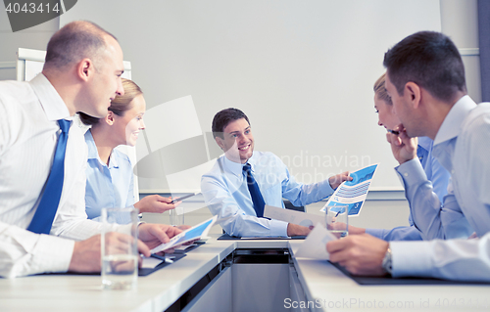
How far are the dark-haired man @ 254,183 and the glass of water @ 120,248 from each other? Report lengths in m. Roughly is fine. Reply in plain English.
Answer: The distance separating the dark-haired man @ 254,183 and the glass of water @ 120,248 is roughly 1.4 meters.
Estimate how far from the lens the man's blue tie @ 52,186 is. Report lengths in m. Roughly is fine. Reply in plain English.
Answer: The image puts the man's blue tie @ 52,186 at a depth of 1.3 meters.
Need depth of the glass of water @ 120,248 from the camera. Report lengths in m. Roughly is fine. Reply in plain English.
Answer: Looking through the camera, the glass of water @ 120,248 is about 1.0 meters away.
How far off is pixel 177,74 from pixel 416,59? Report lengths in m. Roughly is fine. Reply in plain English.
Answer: distance from pixel 416,59 to pixel 177,74 is roughly 2.1 meters
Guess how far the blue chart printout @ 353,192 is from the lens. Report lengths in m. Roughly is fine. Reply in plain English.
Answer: The camera sees the blue chart printout @ 353,192 at a depth of 1.8 meters.
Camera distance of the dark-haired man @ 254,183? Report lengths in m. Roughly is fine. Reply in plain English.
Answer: From the lens, the dark-haired man @ 254,183 is about 2.3 meters away.
